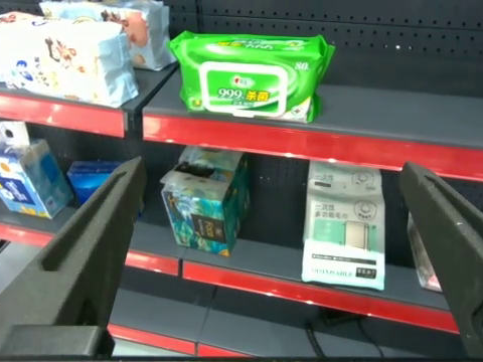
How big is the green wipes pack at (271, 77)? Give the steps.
True span ≈ 17.7 cm
Opposite edges: (182, 74), (320, 79)
Apparent span = √((320 − 182)² + (79 − 74)²) = 138 px
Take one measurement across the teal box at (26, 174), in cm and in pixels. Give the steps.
True span ≈ 19.1 cm
Opposite edges: (4, 142), (54, 215)
Apparent span = √((54 − 4)² + (215 − 142)²) = 88 px
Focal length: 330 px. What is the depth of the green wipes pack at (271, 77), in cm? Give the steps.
Depth = focal length × true span / apparent span = 330 × 17.7 / 138 = 42.3 cm
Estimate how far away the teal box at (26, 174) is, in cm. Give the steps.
Depth = focal length × true span / apparent span = 330 × 19.1 / 88 = 71.6 cm
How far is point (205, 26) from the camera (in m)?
0.663
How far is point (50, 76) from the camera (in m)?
0.475
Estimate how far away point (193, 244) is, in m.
0.739
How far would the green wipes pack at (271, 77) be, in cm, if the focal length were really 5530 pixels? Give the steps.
Depth = focal length × true span / apparent span = 5530 × 17.7 / 138 = 709.3 cm
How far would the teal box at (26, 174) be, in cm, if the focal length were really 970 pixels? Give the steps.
Depth = focal length × true span / apparent span = 970 × 19.1 / 88 = 210.5 cm
